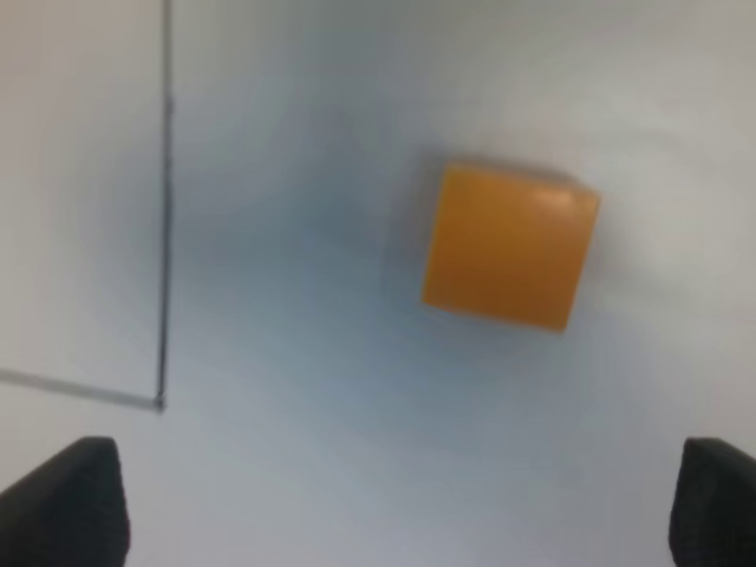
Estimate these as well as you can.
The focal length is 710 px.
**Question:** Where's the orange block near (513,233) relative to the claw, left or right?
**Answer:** right

